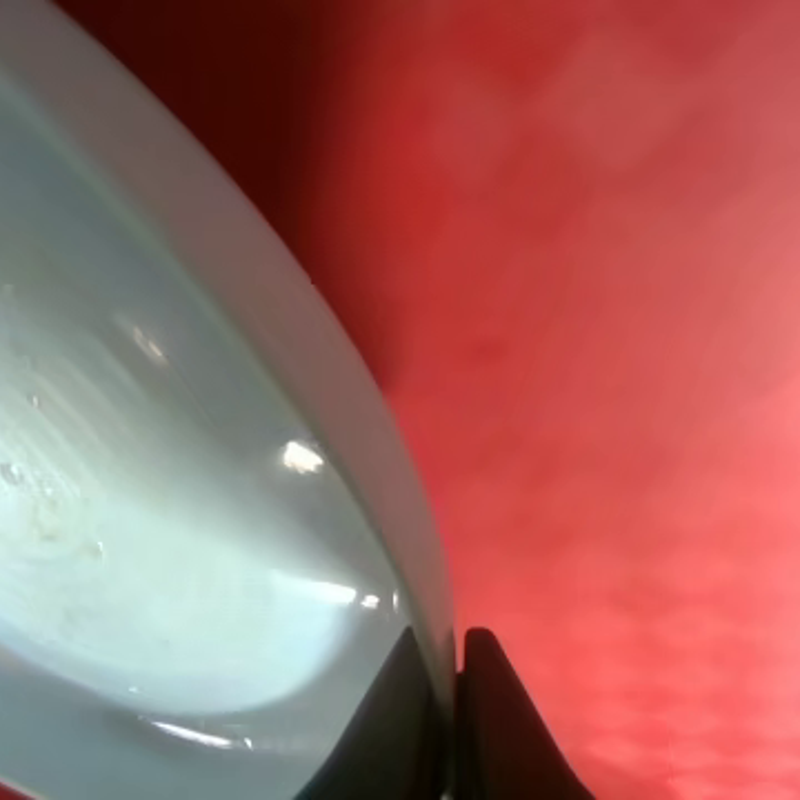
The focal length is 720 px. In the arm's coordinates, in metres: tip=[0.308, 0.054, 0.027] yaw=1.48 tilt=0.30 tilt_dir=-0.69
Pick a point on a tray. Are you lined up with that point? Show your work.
Tray: pixel (698, 334)
Where the gripper would land: (485, 469)
Offset right in the picture ≈ 0.028 m
Offset up in the picture ≈ 0.031 m
Picture right, in the arm's axes = (cos(yaw), sin(yaw)) = (cos(1.48), sin(1.48)) = (0.091, 0.996)
Picture up, in the arm's axes = (-sin(yaw), cos(yaw)) = (-0.996, 0.091)
Move = offset right × picture right + offset up × picture up = 0.028 × (0.091, 0.996) + 0.031 × (-0.996, 0.091) = (-0.028, 0.031) m
New position = tip + move = (0.308, 0.054) + (-0.028, 0.031) = (0.280, 0.085) m
Length of the move = √((-0.028)² + 0.031²) = 0.042 m
Lined up (within 0.02 m)? 0.042 ≥ 0.02, so no
